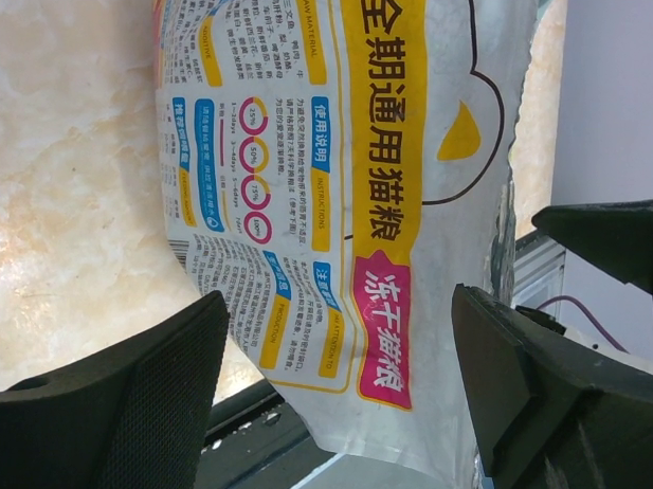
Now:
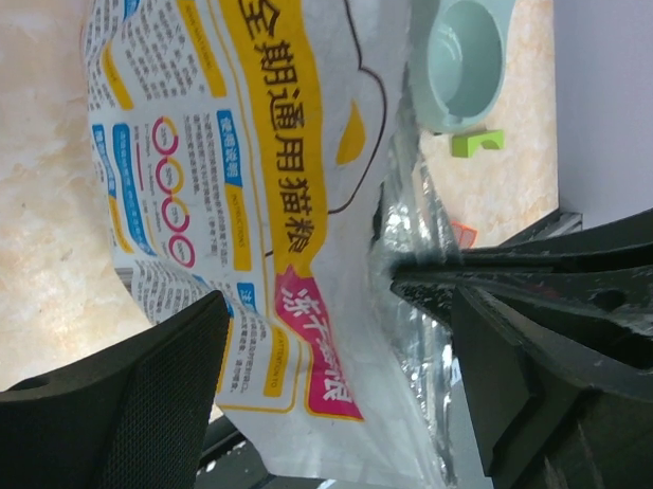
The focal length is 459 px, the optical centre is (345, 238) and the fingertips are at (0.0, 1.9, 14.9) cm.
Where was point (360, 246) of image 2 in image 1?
[479, 238]
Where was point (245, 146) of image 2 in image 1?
[337, 134]
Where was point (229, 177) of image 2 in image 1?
[316, 161]
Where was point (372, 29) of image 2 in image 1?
[493, 36]
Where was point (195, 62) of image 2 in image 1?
[299, 49]
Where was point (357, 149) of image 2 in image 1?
[468, 149]
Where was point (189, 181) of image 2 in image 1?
[275, 161]
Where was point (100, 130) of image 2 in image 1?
[180, 103]
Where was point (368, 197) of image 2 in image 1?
[489, 194]
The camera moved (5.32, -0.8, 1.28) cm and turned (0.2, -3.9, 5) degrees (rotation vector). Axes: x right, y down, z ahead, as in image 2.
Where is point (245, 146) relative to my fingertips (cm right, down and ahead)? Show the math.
Match in image 1: (337, 134)
Lens distortion: small
With the camera's turn undone = (337, 134) rotated by (-0.2, 3.9, -5) degrees = (359, 135)
Parallax in x = 359 - 245 = 114 px
Pixels from centre = 359 - 345 = 14 px
Depth = (focal length * move right - pixels from centre * move ahead) / parallax = (459 * 5.32 - 14 * 1.28) / 114 = (2441.88 - 17.92) / 114 = 2423.96 / 114 = 21.3 cm
Right of the camera = (x - centre x) * depth / focal length = (245 - 345) * 21.3 / 459 = -4.6 cm
Down from the camera = (y - centre y) * depth / focal length = (146 - 238) * 21.3 / 459 = -4.3 cm
Offset = (right, down, depth) - fingertips = (-4.6, -4.3, 21.3) - (0.0, 1.9, 14.9) = (-4.6, -6.2, 6.4) cm
Between the fingers? no
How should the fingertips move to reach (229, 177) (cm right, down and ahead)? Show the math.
Match in image 1: (316, 161)
Lens distortion: small
With the camera's turn undone = (316, 161) rotated by (-0.2, 3.9, -5) degrees = (341, 164)
Parallax in x = 341 - 229 = 112 px
Pixels from centre = 341 - 345 = -4 px
Depth = (focal length * move right - pixels from centre * move ahead) / parallax = (459 * 5.32 - (-4) * 1.28) / 112 = (2441.88 - (-5.12)) / 112 = 2447 / 112 = 21.8 cm
Right of the camera = (x - centre x) * depth / focal length = (229 - 345) * 21.8 / 459 = -5.5 cm
Down from the camera = (y - centre y) * depth / focal length = (177 - 238) * 21.8 / 459 = -2.9 cm
Offset = (right, down, depth) - fingertips = (-5.5, -2.9, 21.8) - (0.0, 1.9, 14.9) = (-5.5, -4.8, 6.9) cm
Between the fingers? no
